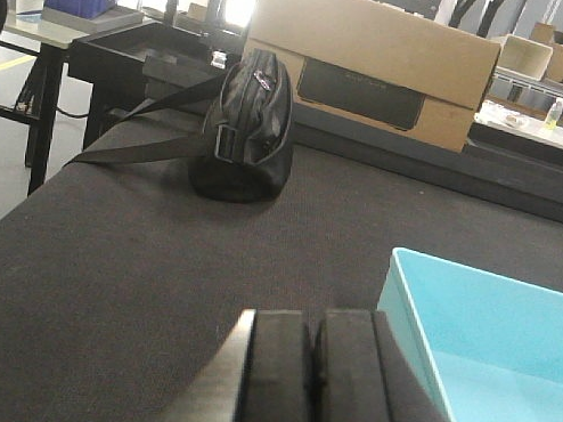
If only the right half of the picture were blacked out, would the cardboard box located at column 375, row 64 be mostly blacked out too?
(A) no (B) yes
B
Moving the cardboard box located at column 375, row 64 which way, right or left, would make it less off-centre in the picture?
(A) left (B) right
A
